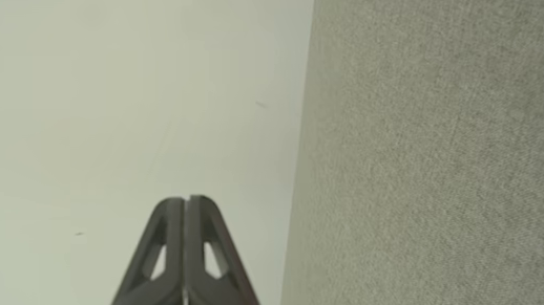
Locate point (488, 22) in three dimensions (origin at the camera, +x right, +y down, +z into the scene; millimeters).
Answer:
(83, -50, 216)

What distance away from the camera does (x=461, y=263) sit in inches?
8.79

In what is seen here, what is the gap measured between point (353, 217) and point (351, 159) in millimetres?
38

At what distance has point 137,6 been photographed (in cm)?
50.9

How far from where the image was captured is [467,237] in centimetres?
22.0

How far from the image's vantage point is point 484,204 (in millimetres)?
211

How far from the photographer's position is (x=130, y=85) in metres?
0.526

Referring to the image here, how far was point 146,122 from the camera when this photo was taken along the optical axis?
0.541 m

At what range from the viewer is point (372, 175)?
1.020 ft

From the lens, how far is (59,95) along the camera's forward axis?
508 millimetres

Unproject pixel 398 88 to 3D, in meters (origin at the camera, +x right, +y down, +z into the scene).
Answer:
(0.065, -0.033, 0.285)

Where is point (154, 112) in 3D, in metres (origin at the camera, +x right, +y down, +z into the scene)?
(-0.126, -0.043, 0.541)

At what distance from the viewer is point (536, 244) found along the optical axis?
18.4 cm
